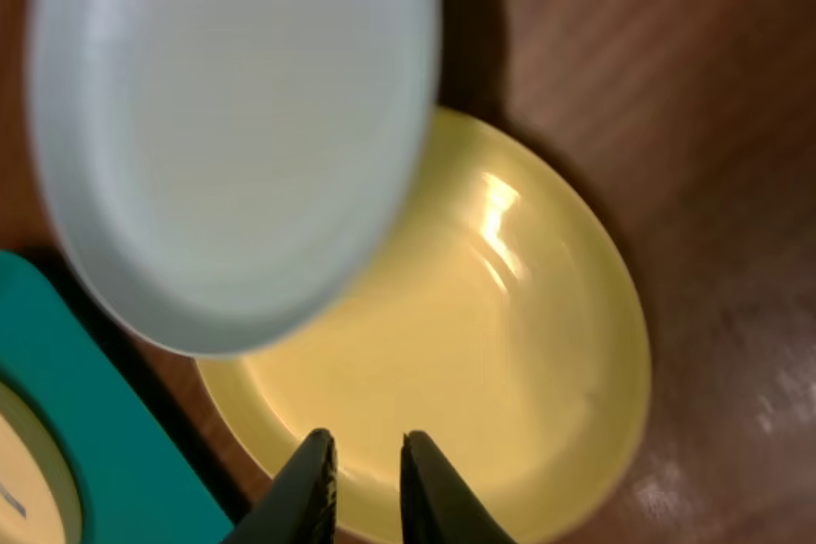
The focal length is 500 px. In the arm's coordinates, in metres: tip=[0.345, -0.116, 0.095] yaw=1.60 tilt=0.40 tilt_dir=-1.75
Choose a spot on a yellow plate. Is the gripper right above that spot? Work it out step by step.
Yellow plate: pixel (494, 354)
Going straight down, the gripper lands at: (473, 284)
Offset right in the image ≈ 0.010 m
Offset up in the image ≈ -0.026 m
Image right, in the arm's axes = (cos(yaw), sin(yaw)) = (cos(1.60), sin(1.60)) = (-0.029, 1.000)
Image up, in the arm's axes = (-sin(yaw), cos(yaw)) = (-1.000, -0.029)
Move = offset right × image right + offset up × image up = 0.010 × (-0.029, 1.000) + (-0.026) × (-1.000, -0.029) = (0.026, 0.011) m
New position = tip + move = (0.345, -0.116) + (0.026, 0.011) = (0.371, -0.105) m
Length of the move = √(0.026² + 0.011²) = 0.028 m
Lined up (within 0.02 m)? 0.028 ≥ 0.02, so no
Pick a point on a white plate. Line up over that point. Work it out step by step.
White plate: pixel (234, 154)
Going straight down, the gripper lands at: (473, 284)
Offset right in the image ≈ -0.100 m
Offset up in the image ≈ 0.042 m
Image right, in the arm's axes = (cos(yaw), sin(yaw)) = (cos(1.60), sin(1.60)) = (-0.029, 1.000)
Image up, in the arm's axes = (-sin(yaw), cos(yaw)) = (-1.000, -0.029)
Move = offset right × image right + offset up × image up = -0.100 × (-0.029, 1.000) + 0.042 × (-1.000, -0.029) = (-0.039, -0.101) m
New position = tip + move = (0.345, -0.116) + (-0.039, -0.101) = (0.306, -0.217) m
Length of the move = √((-0.039)² + (-0.101)²) = 0.108 m
Lined up before moving (within 0.02 m)? 0.108 ≥ 0.02, so no
